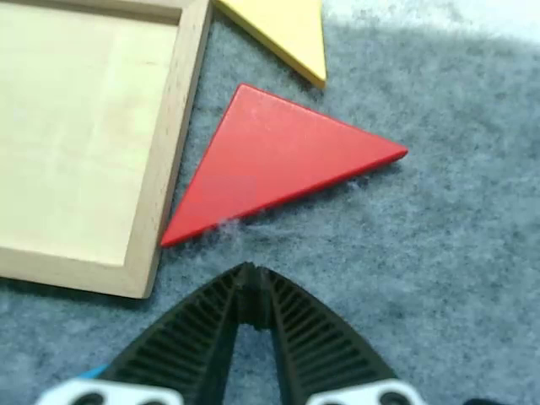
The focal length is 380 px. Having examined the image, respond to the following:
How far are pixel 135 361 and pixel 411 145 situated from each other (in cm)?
12.1

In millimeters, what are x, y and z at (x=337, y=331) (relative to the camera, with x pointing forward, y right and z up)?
(95, 15, -32)

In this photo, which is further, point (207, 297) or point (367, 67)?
point (367, 67)

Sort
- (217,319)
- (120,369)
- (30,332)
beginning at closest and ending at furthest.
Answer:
(120,369)
(217,319)
(30,332)

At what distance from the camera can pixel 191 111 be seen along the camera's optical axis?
0.152 m

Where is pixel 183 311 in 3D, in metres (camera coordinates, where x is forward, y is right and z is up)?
(0.097, -0.024, -0.028)

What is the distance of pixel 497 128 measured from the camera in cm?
15.1

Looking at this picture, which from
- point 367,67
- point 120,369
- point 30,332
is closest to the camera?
point 120,369

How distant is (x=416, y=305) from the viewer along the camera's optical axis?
0.455 feet

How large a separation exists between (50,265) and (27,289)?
0.053ft

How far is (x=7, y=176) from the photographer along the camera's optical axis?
0.471 ft

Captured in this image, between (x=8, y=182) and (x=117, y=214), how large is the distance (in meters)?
0.044

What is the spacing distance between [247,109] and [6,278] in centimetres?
10.7

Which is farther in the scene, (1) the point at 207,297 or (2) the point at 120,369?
(1) the point at 207,297

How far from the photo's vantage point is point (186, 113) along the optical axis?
145 millimetres

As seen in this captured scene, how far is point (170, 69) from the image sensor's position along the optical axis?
14.5 centimetres

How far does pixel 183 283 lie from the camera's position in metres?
0.139

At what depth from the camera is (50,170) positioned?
144mm

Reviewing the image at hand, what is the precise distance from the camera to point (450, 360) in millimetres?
135

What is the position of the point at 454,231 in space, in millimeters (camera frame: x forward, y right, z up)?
(144, 66, -11)

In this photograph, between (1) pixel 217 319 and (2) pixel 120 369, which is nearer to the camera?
(2) pixel 120 369

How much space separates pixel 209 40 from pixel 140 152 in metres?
0.055

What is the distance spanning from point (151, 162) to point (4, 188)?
58 millimetres
